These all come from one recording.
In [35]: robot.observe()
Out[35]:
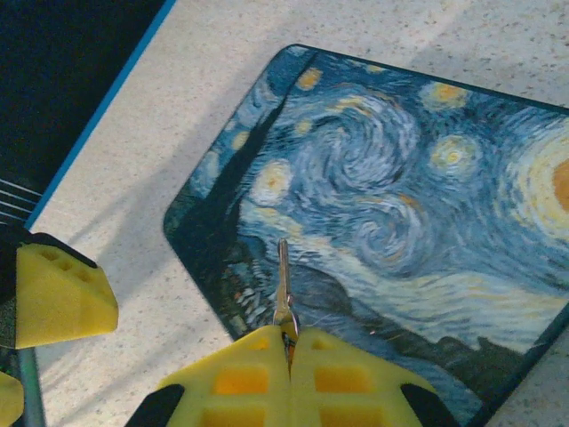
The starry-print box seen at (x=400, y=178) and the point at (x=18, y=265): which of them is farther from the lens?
the point at (x=18, y=265)
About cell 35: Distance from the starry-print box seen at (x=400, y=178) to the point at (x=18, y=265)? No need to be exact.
191 mm
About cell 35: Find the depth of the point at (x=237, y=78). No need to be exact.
353 mm
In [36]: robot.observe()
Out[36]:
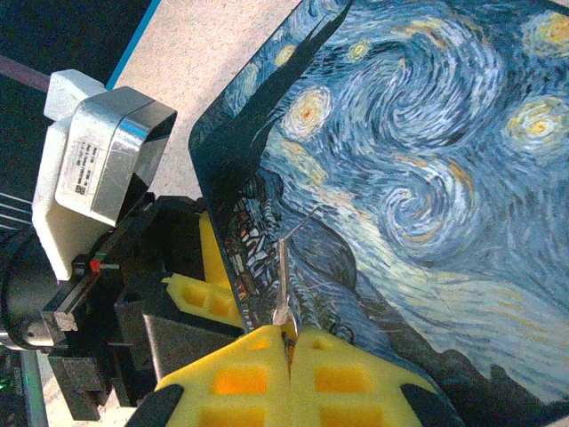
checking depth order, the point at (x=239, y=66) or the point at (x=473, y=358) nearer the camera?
the point at (x=473, y=358)
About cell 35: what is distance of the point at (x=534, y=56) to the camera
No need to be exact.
185 mm
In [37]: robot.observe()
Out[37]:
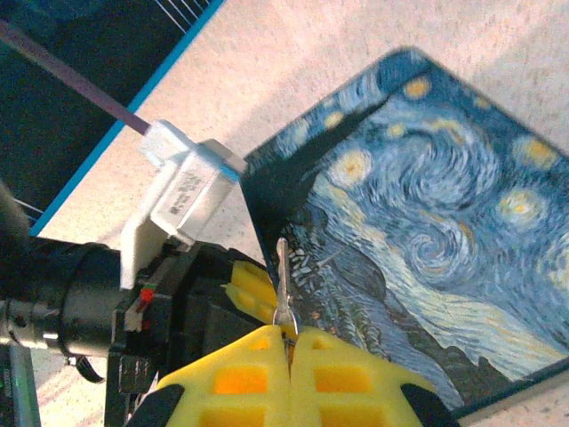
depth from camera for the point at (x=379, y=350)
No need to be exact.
130 mm
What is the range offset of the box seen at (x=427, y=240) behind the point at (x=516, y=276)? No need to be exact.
22 mm
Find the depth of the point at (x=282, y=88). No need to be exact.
384 mm
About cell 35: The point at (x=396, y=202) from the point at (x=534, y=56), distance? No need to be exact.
142 mm
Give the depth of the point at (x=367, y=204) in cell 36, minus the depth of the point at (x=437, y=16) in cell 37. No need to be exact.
-201 mm
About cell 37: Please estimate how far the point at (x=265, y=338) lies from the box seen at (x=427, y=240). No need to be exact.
85 mm
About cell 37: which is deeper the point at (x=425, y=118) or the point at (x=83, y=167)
the point at (x=83, y=167)
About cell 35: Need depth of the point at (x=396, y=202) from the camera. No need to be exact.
119 mm
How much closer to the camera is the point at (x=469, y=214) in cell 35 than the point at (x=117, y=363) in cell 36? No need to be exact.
36 mm
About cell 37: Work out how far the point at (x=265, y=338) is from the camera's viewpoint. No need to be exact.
84 mm
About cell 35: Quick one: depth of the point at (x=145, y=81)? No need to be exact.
503 mm
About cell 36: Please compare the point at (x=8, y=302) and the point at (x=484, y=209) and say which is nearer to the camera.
the point at (x=484, y=209)
